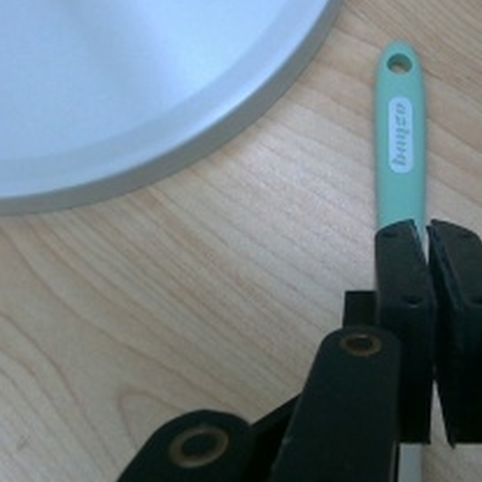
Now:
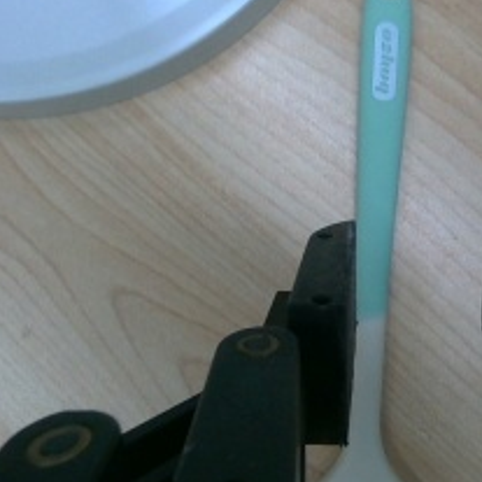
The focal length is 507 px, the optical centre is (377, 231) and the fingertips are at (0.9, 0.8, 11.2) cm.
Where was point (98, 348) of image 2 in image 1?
[101, 458]
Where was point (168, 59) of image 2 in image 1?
[182, 145]
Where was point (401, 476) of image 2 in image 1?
out of view
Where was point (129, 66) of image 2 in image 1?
[142, 154]
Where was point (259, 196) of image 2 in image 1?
[275, 280]
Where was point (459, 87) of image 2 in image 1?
[478, 155]
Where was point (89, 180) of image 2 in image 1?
[98, 272]
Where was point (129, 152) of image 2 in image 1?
[140, 241]
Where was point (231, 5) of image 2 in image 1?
[245, 89]
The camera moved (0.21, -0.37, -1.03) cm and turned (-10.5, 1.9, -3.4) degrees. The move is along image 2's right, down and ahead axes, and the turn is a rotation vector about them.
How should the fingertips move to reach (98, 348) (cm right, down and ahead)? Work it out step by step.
Same point in image 1: (101, 458)
Lens distortion: small, but the shift is too small to rely on once the turn is undone
Depth ≈ 14.7 cm
Right of the camera = (x - centre x) · depth / focal length = (98 - 377) · 14.7 / 507 = -8.1 cm
Down from the camera = (y - centre y) · depth / focal length = (348 - 231) · 14.7 / 507 = 3.4 cm
Offset = (right, down, depth) - fingertips = (-8.1, 3.4, 14.7) - (0.9, 0.8, 11.2) = (-9.0, 2.6, 3.5) cm
Between the fingers? no
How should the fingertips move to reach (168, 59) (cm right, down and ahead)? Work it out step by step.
Same point in image 1: (182, 145)
Lens distortion: small
Without the rotation = (182, 145) rotated by (10.5, -1.9, 3.4) degrees = (160, 30)
Shift in y = 30 - 59 = -29 px
Pixels from centre = 30 - 231 = -201 px
Depth = (focal length · move down - pixels from centre · move ahead) / shift = (507 · (-0.37) - (-201) · (-1.03)) / (-29) = (-187.59 - 207.03) / (-29) = -394.62 / (-29) = 13.6 cm
Right of the camera = (x - centre x) · depth / focal length = (168 - 377) · 13.6 / 507 = -5.6 cm
Down from the camera = (y - centre y) · depth / focal length = (59 - 231) · 13.6 / 507 = -4.6 cm
Offset = (right, down, depth) - fingertips = (-5.6, -4.6, 13.6) - (0.9, 0.8, 11.2) = (-6.5, -5.4, 2.4) cm
Between the fingers? no
